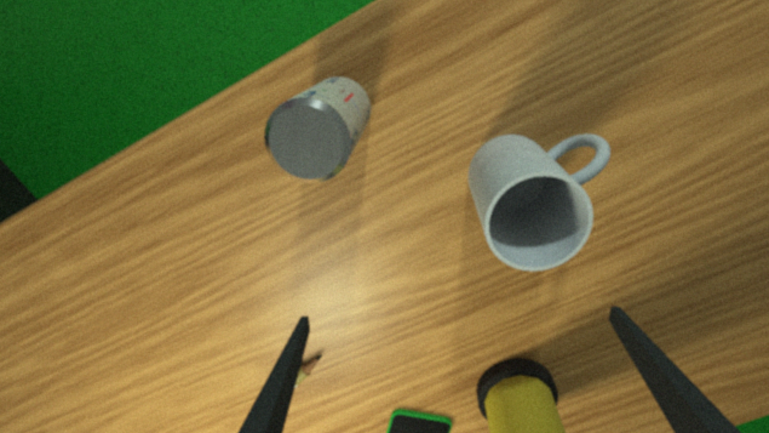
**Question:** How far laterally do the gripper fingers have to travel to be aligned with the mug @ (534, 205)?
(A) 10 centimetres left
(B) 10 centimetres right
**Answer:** (B)

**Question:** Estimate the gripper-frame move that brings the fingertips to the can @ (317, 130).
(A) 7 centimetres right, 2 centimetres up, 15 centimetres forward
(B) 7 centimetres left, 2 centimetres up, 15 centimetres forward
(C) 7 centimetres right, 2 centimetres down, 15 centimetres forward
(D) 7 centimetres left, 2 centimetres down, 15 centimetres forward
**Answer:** (B)

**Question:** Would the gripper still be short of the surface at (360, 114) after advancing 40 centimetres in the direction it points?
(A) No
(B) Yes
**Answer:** (A)

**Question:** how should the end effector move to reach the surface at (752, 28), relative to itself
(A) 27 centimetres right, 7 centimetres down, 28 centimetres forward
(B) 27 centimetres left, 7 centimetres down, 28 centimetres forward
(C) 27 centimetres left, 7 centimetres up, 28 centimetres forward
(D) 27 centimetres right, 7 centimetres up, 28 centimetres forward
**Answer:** (D)

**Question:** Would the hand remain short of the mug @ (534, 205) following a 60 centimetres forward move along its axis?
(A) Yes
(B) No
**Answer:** (B)

